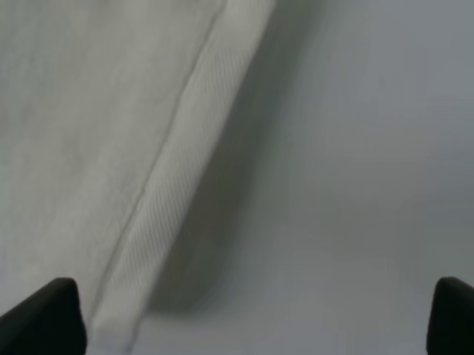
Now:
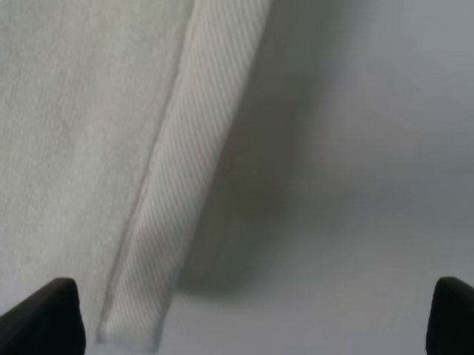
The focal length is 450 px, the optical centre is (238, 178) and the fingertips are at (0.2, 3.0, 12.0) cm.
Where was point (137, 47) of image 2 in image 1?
[144, 104]
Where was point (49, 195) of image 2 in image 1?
[59, 209]
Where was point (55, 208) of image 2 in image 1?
[62, 219]
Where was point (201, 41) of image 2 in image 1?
[191, 104]
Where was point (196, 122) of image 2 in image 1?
[185, 157]
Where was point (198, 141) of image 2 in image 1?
[185, 170]
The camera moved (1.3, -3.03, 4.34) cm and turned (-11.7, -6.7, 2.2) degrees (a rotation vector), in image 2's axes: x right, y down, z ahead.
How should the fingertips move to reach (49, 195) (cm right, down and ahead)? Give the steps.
In image 1: (59, 209)
Lens distortion: small
Without the rotation = (59, 209) rotated by (11.7, 6.7, -2.2) degrees = (116, 123)
Shift in y = 123 - 195 = -72 px
Pixels from centre = 123 - 178 = -55 px
Depth = (focal length * move down - pixels from centre * move ahead) / shift = (450 * (-3.03) - (-55) * 4.34) / (-72) = (-1363.5 - (-238.7)) / (-72) = -1124.8 / (-72) = 15.6 cm
Right of the camera = (x - centre x) * depth / focal length = (49 - 238) * 15.6 / 450 = -6.6 cm
Down from the camera = (y - centre y) * depth / focal length = (195 - 178) * 15.6 / 450 = 0.6 cm
Offset = (right, down, depth) - fingertips = (-6.6, 0.6, 15.6) - (0.2, 3.0, 12.0) = (-6.8, -2.4, 3.6) cm
Between the fingers? no
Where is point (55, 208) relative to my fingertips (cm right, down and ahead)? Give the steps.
In image 1: (62, 219)
Lens distortion: small
Without the rotation = (62, 219) rotated by (11.7, 6.7, -2.2) degrees = (120, 132)
Shift in y = 132 - 208 = -76 px
Pixels from centre = 132 - 178 = -46 px
Depth = (focal length * move down - pixels from centre * move ahead) / shift = (450 * (-3.03) - (-46) * 4.34) / (-76) = (-1363.5 - (-199.64)) / (-76) = -1163.86 / (-76) = 15.3 cm
Right of the camera = (x - centre x) * depth / focal length = (55 - 238) * 15.3 / 450 = -6.2 cm
Down from the camera = (y - centre y) * depth / focal length = (208 - 178) * 15.3 / 450 = 1.0 cm
Offset = (right, down, depth) - fingertips = (-6.2, 1.0, 15.3) - (0.2, 3.0, 12.0) = (-6.4, -2.0, 3.3) cm
Between the fingers? no
